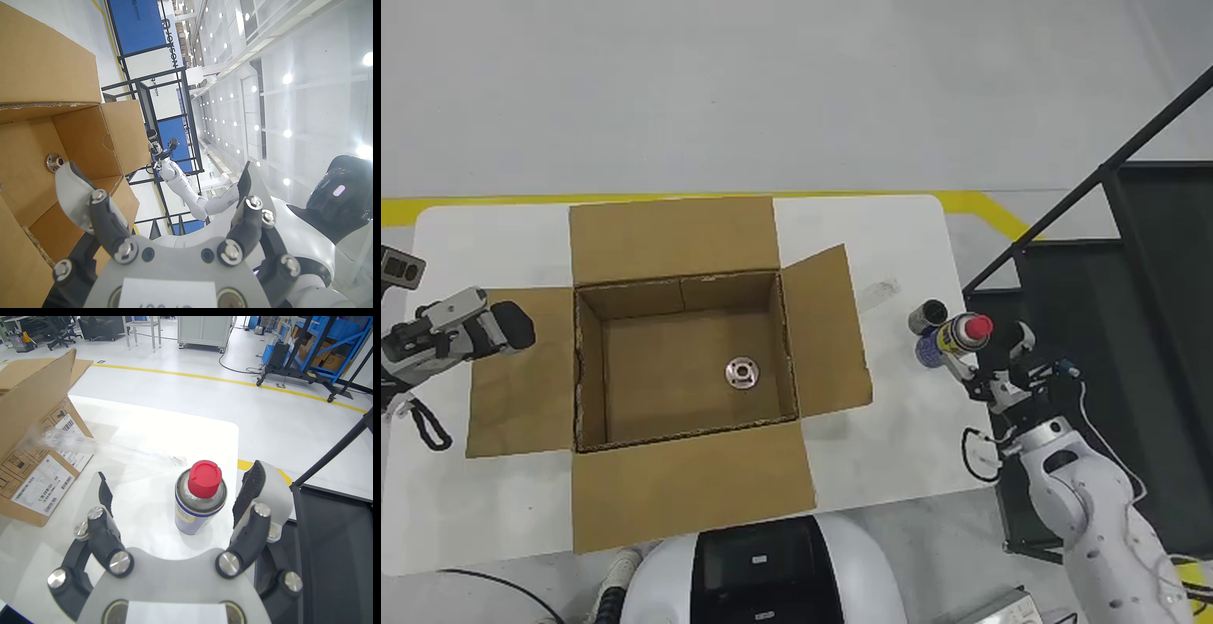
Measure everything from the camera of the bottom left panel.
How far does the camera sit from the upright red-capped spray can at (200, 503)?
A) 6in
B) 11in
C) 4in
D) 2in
A)
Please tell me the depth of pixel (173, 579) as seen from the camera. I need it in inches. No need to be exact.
2in.
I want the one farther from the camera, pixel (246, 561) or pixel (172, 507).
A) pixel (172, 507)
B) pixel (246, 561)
A)
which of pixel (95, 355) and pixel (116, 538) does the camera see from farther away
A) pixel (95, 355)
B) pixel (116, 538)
A)
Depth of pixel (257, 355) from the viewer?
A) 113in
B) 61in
A)
